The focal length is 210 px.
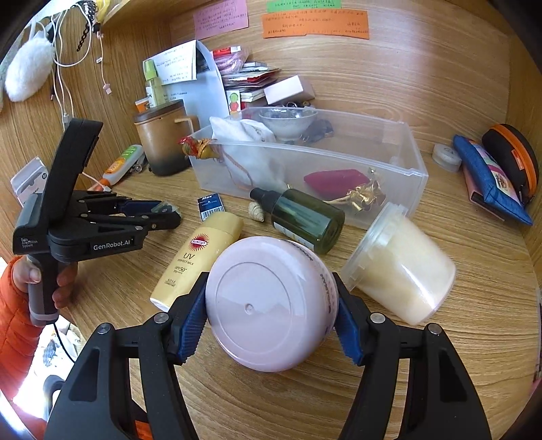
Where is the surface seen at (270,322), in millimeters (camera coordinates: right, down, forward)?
(1, 38, 75)

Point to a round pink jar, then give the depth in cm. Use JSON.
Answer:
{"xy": [268, 305], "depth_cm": 7.7}

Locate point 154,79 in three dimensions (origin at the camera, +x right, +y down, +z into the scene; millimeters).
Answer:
(-222, -286, 291)

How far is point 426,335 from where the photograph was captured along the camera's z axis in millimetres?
55

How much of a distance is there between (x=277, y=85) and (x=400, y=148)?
23.0 cm

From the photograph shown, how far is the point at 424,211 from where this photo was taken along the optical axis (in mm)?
201

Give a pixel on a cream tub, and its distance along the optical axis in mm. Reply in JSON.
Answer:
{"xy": [400, 264], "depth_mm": 98}

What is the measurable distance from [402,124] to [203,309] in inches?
12.06

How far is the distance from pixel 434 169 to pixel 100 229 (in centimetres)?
45.9

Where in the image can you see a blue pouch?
(491,179)

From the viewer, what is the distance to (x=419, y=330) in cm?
6.2

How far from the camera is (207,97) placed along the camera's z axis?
0.317 meters

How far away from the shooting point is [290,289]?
0.241 feet

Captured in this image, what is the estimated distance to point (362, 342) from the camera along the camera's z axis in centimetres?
6.2

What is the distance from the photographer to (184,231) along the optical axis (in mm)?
214

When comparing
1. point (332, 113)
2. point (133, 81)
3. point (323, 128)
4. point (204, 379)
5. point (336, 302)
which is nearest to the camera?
point (336, 302)

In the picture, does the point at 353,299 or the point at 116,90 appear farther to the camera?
the point at 116,90

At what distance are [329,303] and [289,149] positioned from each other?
0.132m

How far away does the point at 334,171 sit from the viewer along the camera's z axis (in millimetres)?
163

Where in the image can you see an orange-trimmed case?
(512,152)

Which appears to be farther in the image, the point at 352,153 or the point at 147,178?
the point at 147,178
